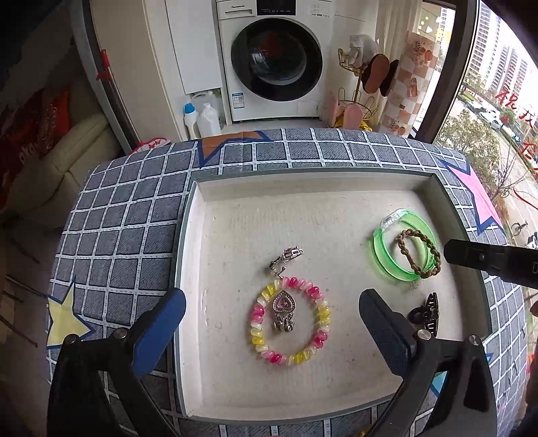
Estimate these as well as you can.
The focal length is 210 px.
What is the distance between the camera and the desk at <135, 208> in centimeters? Format: JSON
Answer:
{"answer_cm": 22.2}
What is the distance between the camera and the shallow white tray at <197, 303> in centimeters? Format: JSON
Answer:
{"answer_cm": 16.3}
What is the distance between the camera and the silver heart-faced watch at <283, 304> in centimeters? Format: JSON
Answer:
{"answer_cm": 15.8}
To grasp the silver heart-faced watch at <283, 304>, what opening width is needed in centimeters? Format: JSON
Answer:
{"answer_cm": 1.6}
